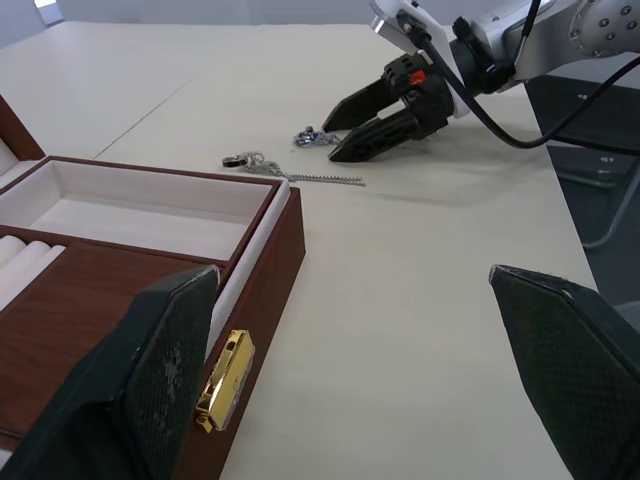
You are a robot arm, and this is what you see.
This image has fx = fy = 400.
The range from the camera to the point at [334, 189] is 29.6 cm.
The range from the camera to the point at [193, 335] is 8.3 cm.
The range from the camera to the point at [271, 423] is 16.9 cm.
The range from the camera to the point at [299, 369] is 18.8 cm.
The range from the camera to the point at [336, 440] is 16.2 cm.
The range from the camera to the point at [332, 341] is 19.8 cm.
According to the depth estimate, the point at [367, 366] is 18.6 cm from the camera.
